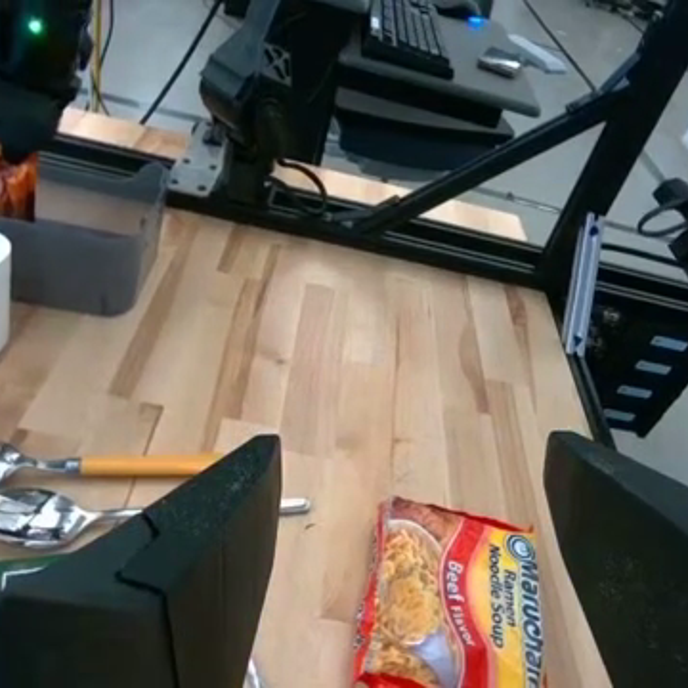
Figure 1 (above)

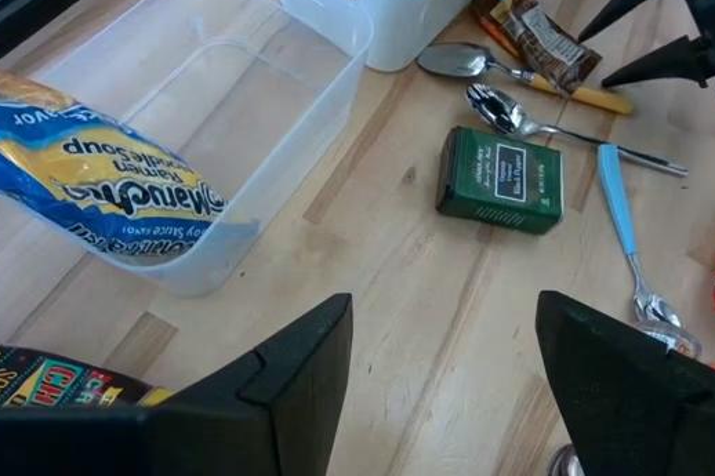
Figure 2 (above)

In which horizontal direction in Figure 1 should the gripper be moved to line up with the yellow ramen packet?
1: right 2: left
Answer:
1
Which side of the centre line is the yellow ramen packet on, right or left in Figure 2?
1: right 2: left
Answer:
2
